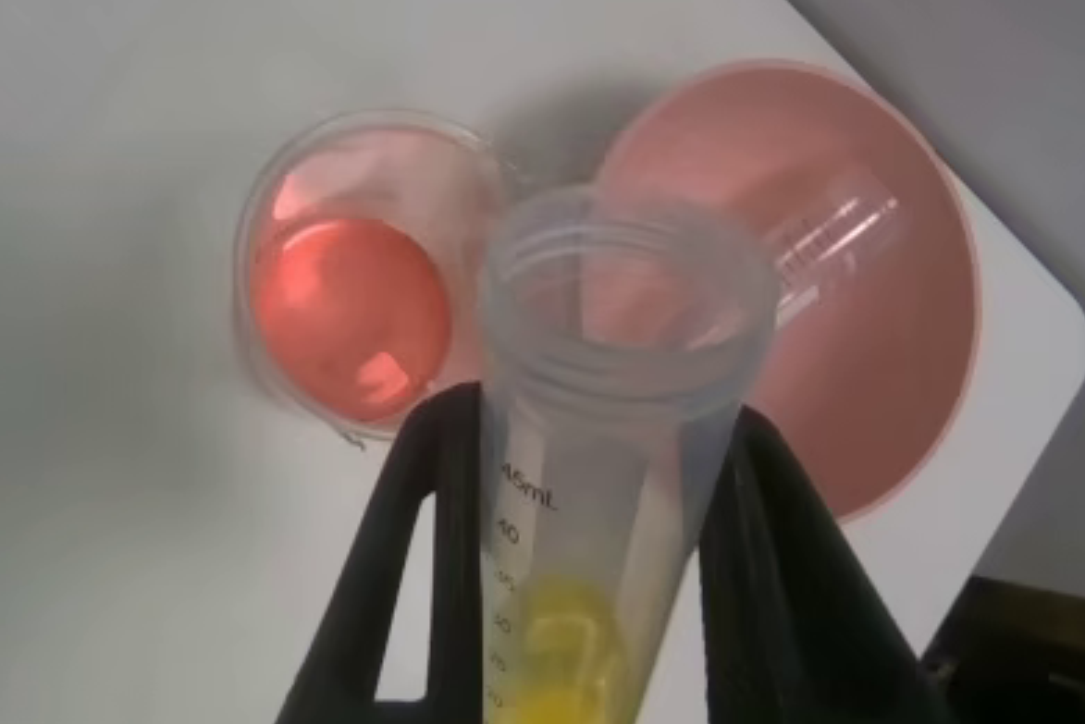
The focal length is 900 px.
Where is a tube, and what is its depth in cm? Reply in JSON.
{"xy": [844, 226], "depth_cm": 32.4}
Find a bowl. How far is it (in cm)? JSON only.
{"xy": [883, 370], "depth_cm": 32.8}
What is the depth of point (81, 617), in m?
0.30
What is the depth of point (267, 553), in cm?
31.2
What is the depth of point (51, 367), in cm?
29.0
